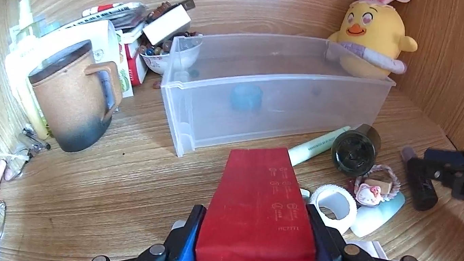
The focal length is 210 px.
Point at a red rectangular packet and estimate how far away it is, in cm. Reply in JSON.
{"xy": [256, 238], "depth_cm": 8.9}
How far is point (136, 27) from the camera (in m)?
0.226
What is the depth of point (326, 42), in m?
0.303
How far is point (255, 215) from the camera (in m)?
0.104
